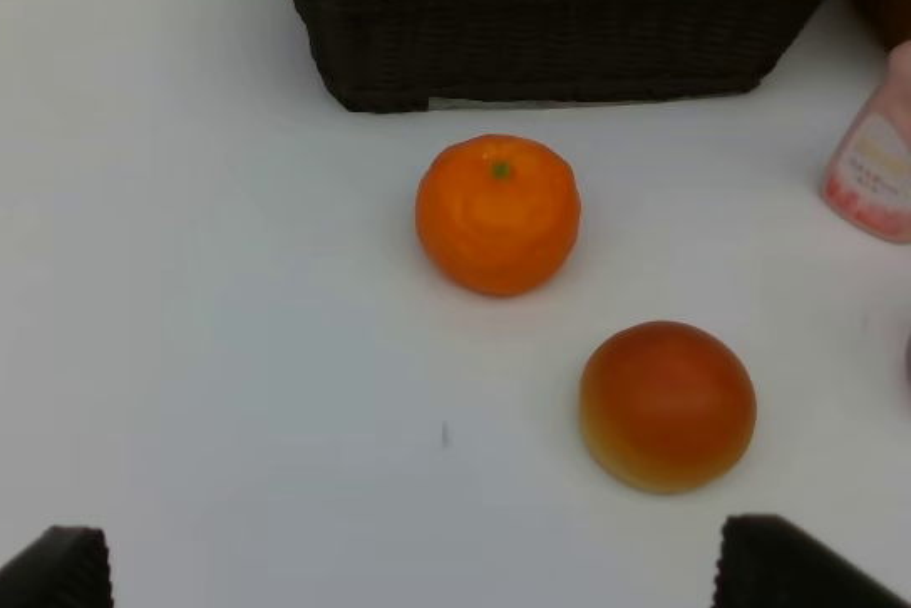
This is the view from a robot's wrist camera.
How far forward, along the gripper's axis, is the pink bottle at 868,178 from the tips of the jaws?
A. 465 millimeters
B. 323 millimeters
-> B
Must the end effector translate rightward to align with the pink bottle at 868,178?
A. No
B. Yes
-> B
